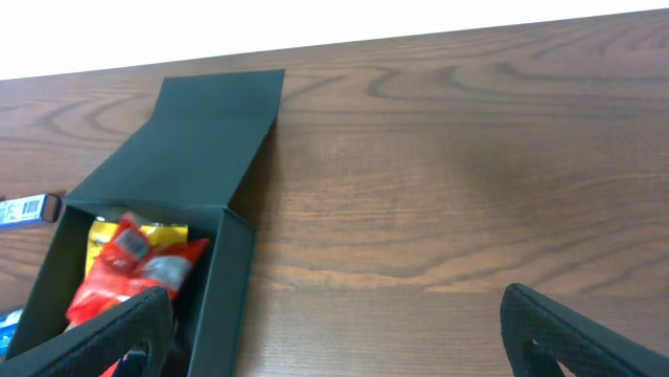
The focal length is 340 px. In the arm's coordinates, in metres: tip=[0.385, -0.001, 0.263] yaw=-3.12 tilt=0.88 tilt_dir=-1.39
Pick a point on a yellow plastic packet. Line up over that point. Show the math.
Yellow plastic packet: pixel (165, 235)
Where the gripper would land: (383, 335)
Error right in the image ~ -0.249 m
Error up in the image ~ 0.107 m
Image right, in the arm's axes = (cos(yaw), sin(yaw)) = (cos(-3.12), sin(-3.12)) = (-1.000, -0.022)
Image up, in the arm's axes = (-sin(yaw), cos(yaw)) = (0.022, -1.000)
Move = error right * image right + error up * image up = -0.249 * (-1.000, -0.022) + 0.107 * (0.022, -1.000) = (0.251, -0.102) m
New position = tip + move = (0.385, -0.001) + (0.251, -0.102) = (0.636, -0.103) m
Distance to move = sqrt(0.251**2 + (-0.102)**2) = 0.271 m
Lined up before moving (within 0.02 m)? 0.271 >= 0.02, so no
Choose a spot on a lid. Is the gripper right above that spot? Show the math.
Lid: pixel (180, 163)
Where the gripper would land: (383, 335)
Error right in the image ~ -0.222 m
Error up in the image ~ 0.181 m
Image right, in the arm's axes = (cos(yaw), sin(yaw)) = (cos(-3.12), sin(-3.12)) = (-1.000, -0.022)
Image up, in the arm's axes = (-sin(yaw), cos(yaw)) = (0.022, -1.000)
Move = error right * image right + error up * image up = -0.222 * (-1.000, -0.022) + 0.181 * (0.022, -1.000) = (0.226, -0.176) m
New position = tip + move = (0.385, -0.001) + (0.226, -0.176) = (0.611, -0.177) m
Distance to move = sqrt(0.226**2 + (-0.176)**2) = 0.286 m
Lined up (within 0.02 m)? 0.286 >= 0.02, so no
